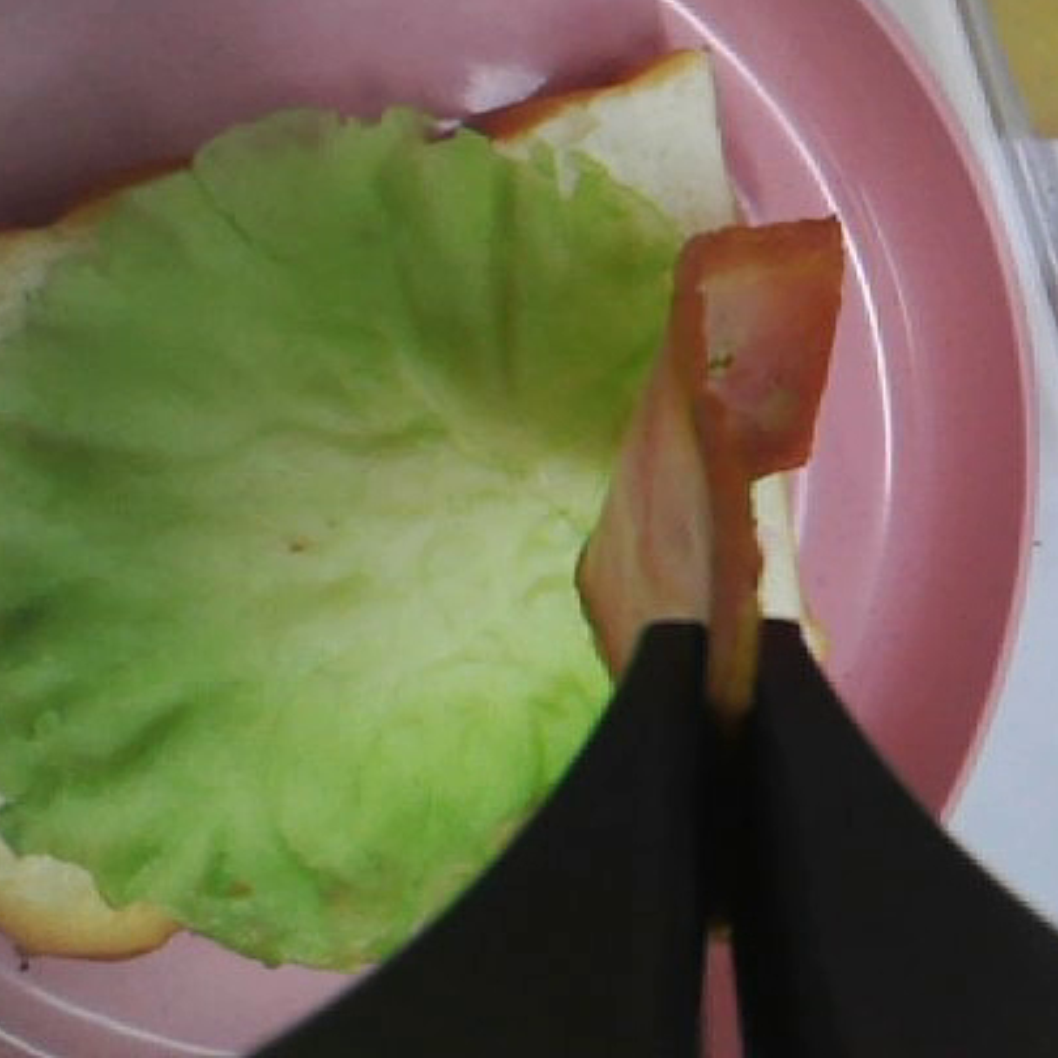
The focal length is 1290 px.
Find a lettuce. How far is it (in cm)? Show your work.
Position in the image: (278, 463)
Opposite edges: (215, 935), (344, 122)
Apparent span = √((344 − 215)² + (935 − 122)²) = 823 px
Physical span ≈ 11.0 cm
Depth = focal length × physical span ÷ apparent span = 1290 × 11.0 ÷ 823 = 17.2 cm
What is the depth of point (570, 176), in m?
0.188
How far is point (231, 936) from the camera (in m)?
0.174
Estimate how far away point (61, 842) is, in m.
0.162
